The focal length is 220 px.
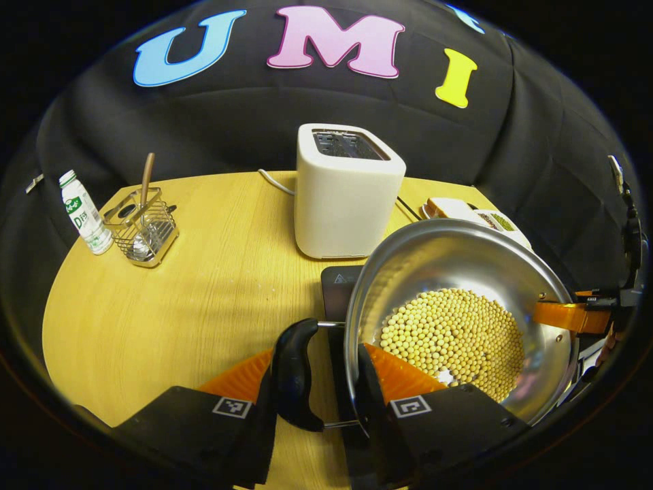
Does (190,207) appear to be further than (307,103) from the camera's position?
No

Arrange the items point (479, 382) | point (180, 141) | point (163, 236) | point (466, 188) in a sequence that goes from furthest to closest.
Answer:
point (466, 188)
point (180, 141)
point (163, 236)
point (479, 382)

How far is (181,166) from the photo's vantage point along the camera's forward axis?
52.9cm

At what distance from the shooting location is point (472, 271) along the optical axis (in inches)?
9.06

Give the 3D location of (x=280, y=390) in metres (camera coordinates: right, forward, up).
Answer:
(-0.024, 0.090, -0.087)

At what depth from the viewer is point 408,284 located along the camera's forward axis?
0.709 feet

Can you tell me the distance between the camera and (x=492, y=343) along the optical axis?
170mm

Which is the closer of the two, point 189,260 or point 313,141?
point 313,141

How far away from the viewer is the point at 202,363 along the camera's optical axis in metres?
0.197

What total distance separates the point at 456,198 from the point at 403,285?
42.9cm

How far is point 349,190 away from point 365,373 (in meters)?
0.202

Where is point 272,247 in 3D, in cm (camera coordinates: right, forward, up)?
(-8.6, 34.6, -0.4)

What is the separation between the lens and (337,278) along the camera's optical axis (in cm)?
25.2

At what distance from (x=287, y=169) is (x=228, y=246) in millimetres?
404

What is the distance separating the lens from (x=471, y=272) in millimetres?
231

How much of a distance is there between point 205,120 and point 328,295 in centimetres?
60.5

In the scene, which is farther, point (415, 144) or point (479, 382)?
point (415, 144)

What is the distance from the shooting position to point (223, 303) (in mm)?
265

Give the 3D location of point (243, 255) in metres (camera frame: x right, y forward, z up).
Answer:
(-0.129, 0.328, -0.018)

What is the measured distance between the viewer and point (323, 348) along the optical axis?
22.5cm

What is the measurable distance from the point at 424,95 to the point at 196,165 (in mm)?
746

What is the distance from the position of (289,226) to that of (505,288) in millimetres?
363

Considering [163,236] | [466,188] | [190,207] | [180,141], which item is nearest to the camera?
[163,236]
